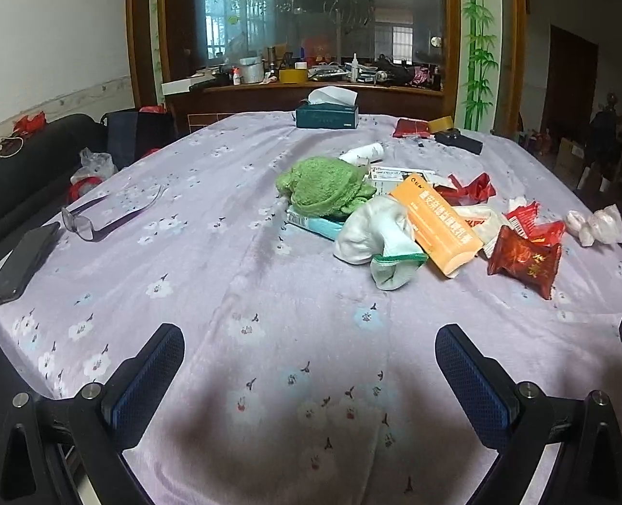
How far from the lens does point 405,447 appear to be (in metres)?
0.126

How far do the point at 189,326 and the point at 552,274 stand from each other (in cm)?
30.9

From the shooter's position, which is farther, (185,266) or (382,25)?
(382,25)

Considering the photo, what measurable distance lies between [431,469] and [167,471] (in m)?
0.138

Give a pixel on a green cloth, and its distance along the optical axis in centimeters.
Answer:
(326, 187), 27.0 centimeters

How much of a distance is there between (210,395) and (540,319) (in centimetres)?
25.7

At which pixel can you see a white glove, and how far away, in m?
(374,237), 0.217 m

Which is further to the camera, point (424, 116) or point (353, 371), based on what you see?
point (424, 116)

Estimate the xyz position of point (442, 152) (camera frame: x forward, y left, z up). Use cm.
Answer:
(54.4, -27.2, 20.5)

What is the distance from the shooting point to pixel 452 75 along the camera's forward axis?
81.0 cm

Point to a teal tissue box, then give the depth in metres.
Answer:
(326, 114), 0.649 metres

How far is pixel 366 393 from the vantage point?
0.159 meters

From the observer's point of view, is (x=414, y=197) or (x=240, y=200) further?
(x=240, y=200)

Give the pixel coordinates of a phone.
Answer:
[21, 264]

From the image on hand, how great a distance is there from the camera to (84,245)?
0.963ft

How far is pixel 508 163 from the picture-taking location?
0.511m

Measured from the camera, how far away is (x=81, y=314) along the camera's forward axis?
0.199 metres

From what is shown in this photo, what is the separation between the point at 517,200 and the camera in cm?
29.3

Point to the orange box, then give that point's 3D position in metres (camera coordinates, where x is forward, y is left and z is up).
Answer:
(437,225), at (0.248, -0.113, 0.023)

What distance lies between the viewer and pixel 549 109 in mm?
2937

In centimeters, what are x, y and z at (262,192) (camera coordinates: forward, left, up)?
(37.5, 6.3, 7.7)

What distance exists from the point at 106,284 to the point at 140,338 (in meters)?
0.092
